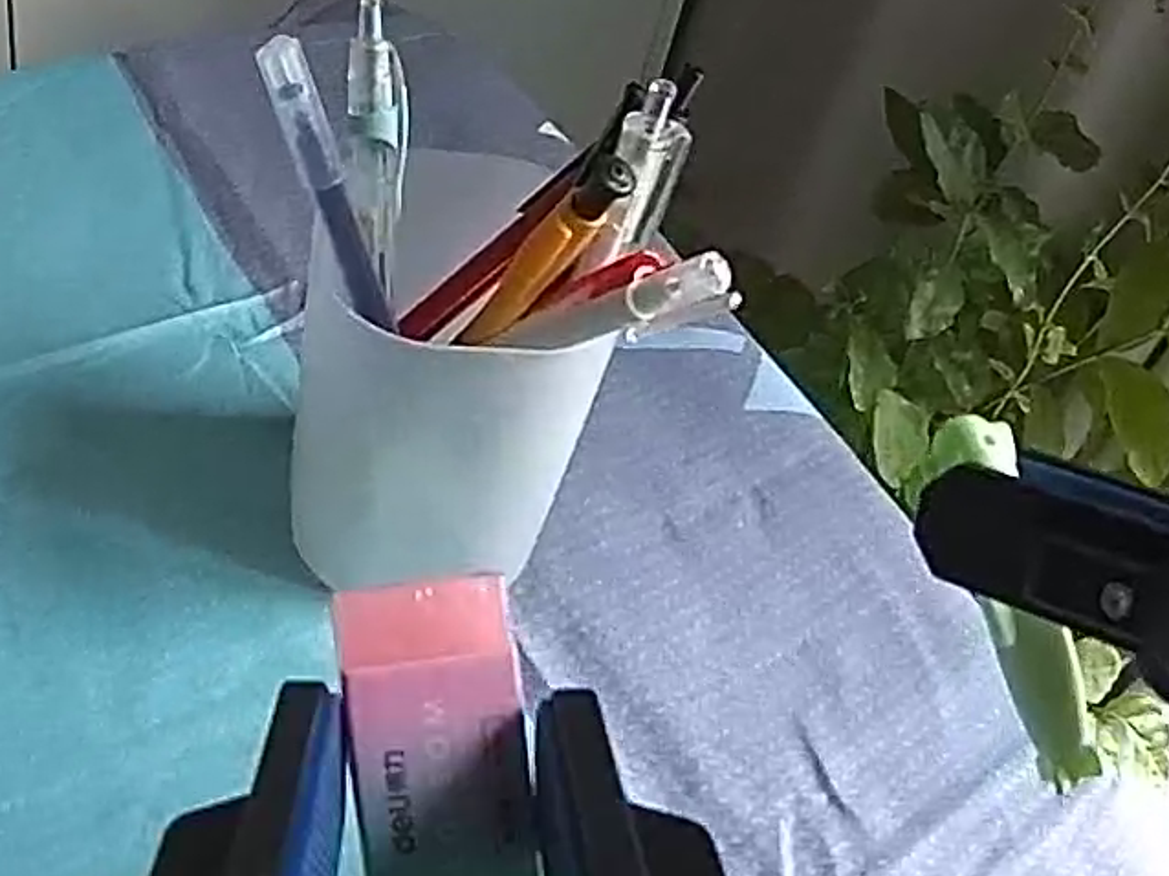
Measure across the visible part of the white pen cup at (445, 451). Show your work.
Actual size ≈ 6.3 cm
Endpoints: (297, 401), (558, 490)
Size in pixels = √((558 - 297)² + (490 - 401)²) = 276 px
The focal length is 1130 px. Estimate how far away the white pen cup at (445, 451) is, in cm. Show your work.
Distance = focal length × actual size / size in pixels = 1130 × 6.3 / 276 = 25.8 cm
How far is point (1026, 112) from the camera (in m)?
0.52
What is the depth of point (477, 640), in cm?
11.9
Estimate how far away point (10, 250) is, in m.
0.35
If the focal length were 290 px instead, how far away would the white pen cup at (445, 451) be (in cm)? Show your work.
Distance = focal length × actual size / size in pixels = 290 × 6.3 / 276 = 6.6 cm
